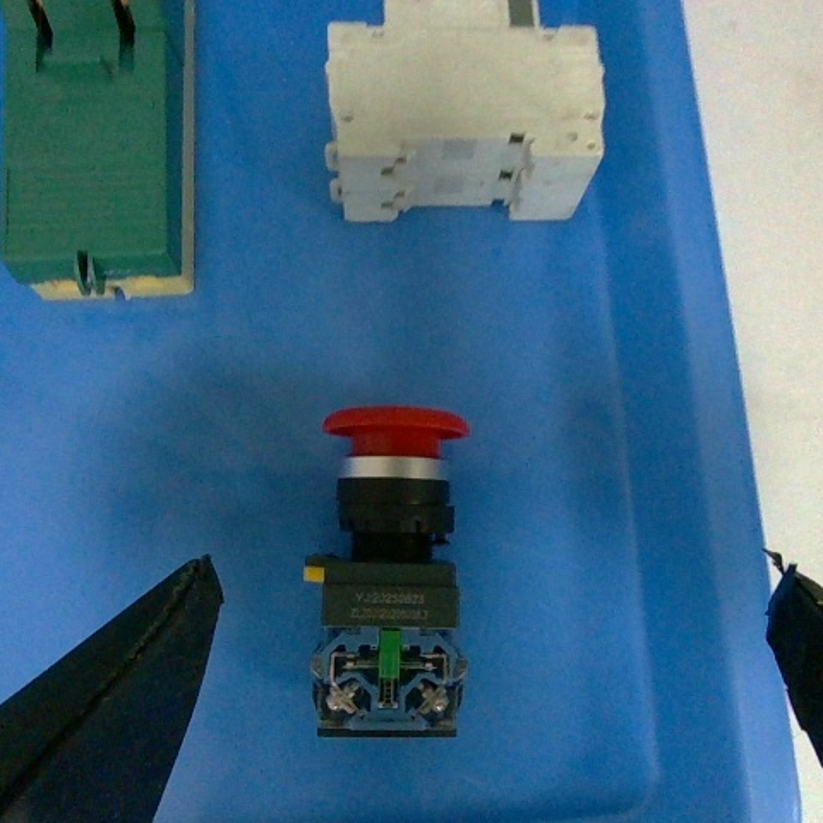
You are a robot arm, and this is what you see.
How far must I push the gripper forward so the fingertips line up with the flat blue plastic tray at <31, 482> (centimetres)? Projected onto the approach axis, the distance from the fingertips to the flat blue plastic tray at <31, 482> comes to 7.6 centimetres.
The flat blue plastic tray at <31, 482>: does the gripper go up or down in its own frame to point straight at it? For pointing at the flat blue plastic tray at <31, 482>, the required vertical shift in the gripper's frame is down.
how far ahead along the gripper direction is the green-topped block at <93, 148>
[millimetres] Looking down the gripper's axis, the fingertips are behind the green-topped block at <93, 148> by 110 millimetres.
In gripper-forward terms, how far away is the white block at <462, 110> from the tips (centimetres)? For the fingertips to be even with the white block at <462, 110>, the arm must advance 11.8 centimetres.
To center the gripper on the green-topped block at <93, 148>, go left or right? Horizontally, the green-topped block at <93, 148> is offset from the gripper to the left.
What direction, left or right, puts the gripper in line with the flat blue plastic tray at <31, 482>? With respect to the fingers, the flat blue plastic tray at <31, 482> is located on the left.
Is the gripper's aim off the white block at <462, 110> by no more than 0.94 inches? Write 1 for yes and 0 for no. 0
